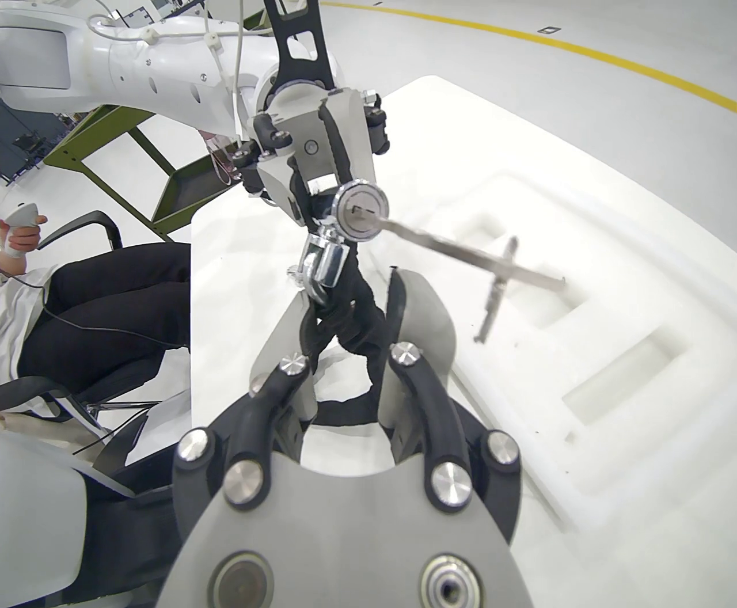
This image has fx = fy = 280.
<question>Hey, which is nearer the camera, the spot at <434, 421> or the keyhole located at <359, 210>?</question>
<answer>The spot at <434, 421>.</answer>
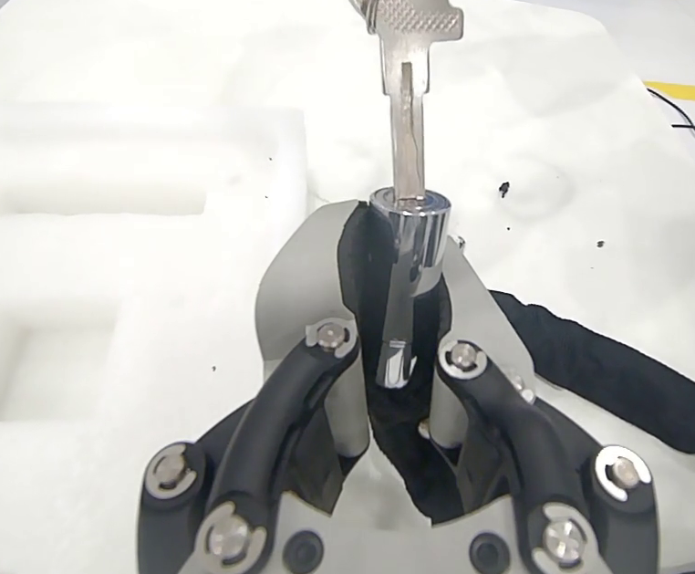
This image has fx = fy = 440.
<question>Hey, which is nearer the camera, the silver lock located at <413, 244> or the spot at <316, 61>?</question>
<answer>The silver lock located at <413, 244>.</answer>
